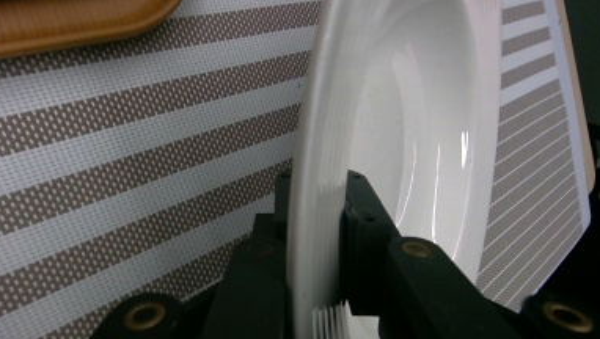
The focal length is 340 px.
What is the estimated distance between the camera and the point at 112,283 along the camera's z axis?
11.3 centimetres

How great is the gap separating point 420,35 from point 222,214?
0.127 meters

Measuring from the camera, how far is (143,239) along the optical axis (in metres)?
0.120

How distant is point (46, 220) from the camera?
105 millimetres

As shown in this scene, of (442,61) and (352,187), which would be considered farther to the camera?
(442,61)

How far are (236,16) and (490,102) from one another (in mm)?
146

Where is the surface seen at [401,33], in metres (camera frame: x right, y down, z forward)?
(0.048, -0.064, 0.164)

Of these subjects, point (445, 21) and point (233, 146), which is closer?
point (233, 146)

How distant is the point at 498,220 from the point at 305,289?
231 mm

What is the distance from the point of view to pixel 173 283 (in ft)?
0.407

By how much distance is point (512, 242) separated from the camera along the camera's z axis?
0.260 metres

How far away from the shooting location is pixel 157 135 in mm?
125

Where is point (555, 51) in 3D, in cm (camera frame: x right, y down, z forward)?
(22.4, -10.4, 30.7)

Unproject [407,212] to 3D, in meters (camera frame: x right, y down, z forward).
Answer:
(0.059, 0.024, 0.190)

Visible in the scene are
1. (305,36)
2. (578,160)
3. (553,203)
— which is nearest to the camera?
(305,36)

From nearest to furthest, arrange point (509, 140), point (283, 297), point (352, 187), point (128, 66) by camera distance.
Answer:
point (283, 297)
point (352, 187)
point (128, 66)
point (509, 140)

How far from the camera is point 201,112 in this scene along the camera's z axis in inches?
5.29

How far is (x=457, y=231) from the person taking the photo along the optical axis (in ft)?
0.643

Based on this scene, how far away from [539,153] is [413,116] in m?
0.170

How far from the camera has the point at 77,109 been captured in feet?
0.365

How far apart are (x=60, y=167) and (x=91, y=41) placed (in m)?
0.041

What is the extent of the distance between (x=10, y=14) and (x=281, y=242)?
0.104 meters

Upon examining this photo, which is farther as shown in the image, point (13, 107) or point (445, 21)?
point (445, 21)
